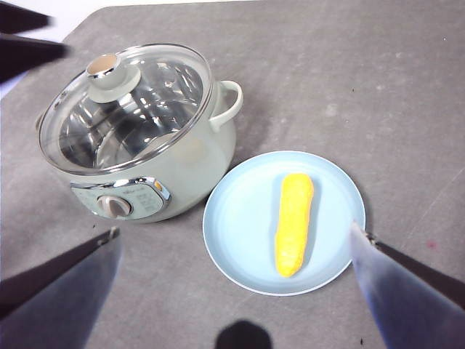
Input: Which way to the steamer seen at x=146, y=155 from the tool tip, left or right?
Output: Left.
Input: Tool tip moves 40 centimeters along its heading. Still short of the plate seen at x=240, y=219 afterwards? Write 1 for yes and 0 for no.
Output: 0
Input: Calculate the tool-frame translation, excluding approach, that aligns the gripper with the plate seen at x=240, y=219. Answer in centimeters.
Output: 0.3 centimeters to the right and 14.3 centimeters down.
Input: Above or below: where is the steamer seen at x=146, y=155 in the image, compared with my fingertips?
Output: Above.
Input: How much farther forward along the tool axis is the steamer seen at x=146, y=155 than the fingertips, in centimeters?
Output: 22.8 centimeters.
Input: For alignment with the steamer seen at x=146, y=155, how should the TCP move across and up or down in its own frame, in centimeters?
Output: 10.1 centimeters to the left and 4.0 centimeters down.
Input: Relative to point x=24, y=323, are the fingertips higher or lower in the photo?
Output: Higher.
